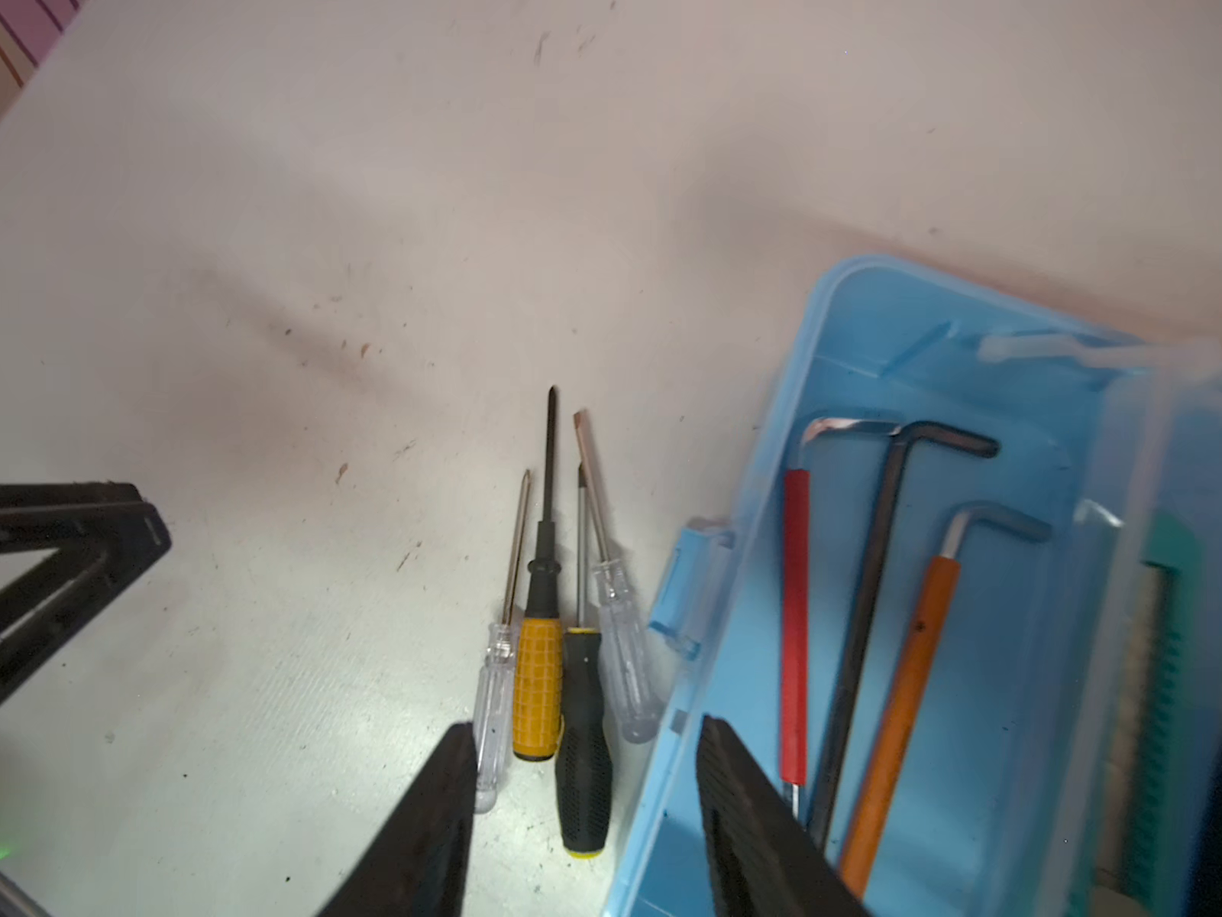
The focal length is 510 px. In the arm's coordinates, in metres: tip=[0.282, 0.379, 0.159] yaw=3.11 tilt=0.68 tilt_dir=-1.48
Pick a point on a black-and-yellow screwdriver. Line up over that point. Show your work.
Black-and-yellow screwdriver: pixel (585, 766)
Spot straight below the gripper: (607, 643)
Error right in the picture ~ -0.010 m
Error up in the picture ~ -0.044 m
Picture right, in the arm's axes = (cos(yaw), sin(yaw)) = (cos(3.11), sin(3.11)) = (-1.000, 0.032)
Picture up, in the arm's axes = (-sin(yaw), cos(yaw)) = (-0.032, -1.000)
Move = error right * picture right + error up * picture up = -0.010 * (-1.000, 0.032) + (-0.044) * (-0.032, -1.000) = (0.011, 0.044) m
Goal = tip + move = (0.282, 0.379) + (0.011, 0.044) = (0.293, 0.423) m
Length of the move = sqrt(0.011**2 + 0.044**2) = 0.045 m
Lined up already (within 0.02 m)? 0.045 >= 0.02, so no
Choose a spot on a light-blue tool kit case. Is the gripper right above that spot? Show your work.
Light-blue tool kit case: pixel (982, 857)
Spot straight below the gripper: (607, 643)
Error right in the picture ~ 0.156 m
Error up in the picture ~ -0.080 m
Picture right, in the arm's axes = (cos(yaw), sin(yaw)) = (cos(3.11), sin(3.11)) = (-1.000, 0.032)
Picture up, in the arm's axes = (-sin(yaw), cos(yaw)) = (-0.032, -1.000)
Move = error right * picture right + error up * picture up = 0.156 * (-1.000, 0.032) + (-0.080) * (-0.032, -1.000) = (-0.153, 0.085) m
Goal = tip + move = (0.282, 0.379) + (-0.153, 0.085) = (0.129, 0.464) m
Length of the move = sqrt((-0.153)**2 + 0.085**2) = 0.175 m
Lined up (within 0.02 m)? 0.175 >= 0.02, so no
